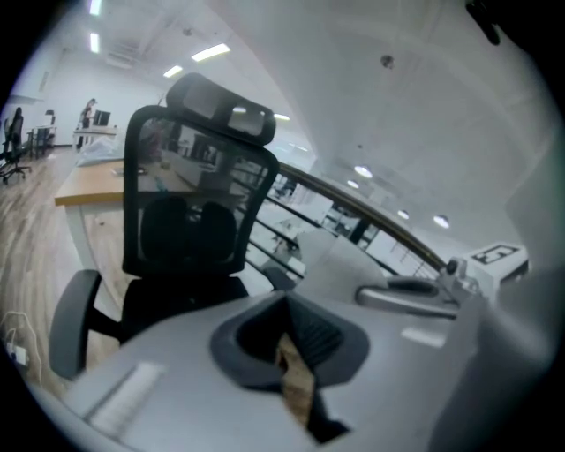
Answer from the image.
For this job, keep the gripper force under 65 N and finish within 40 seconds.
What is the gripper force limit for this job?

The gripper force must stay under 65 N.

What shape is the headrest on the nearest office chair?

It is a wide, curved rectangle with rounded corners.

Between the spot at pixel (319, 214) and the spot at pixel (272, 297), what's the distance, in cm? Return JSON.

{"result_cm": 540}

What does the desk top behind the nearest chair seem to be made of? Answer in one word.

Wood

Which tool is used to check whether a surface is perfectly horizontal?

A spirit level

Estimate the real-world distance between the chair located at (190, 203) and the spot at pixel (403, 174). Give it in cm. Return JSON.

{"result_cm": 541}

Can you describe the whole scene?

This is a wide, curved view of a bright office with white walls and ceiling lights. A black chair with a mesh back stands close to a pale surface in the foreground, with a desk behind it. A railing runs along the right side, and more desks and chairs are visible far off on the left.

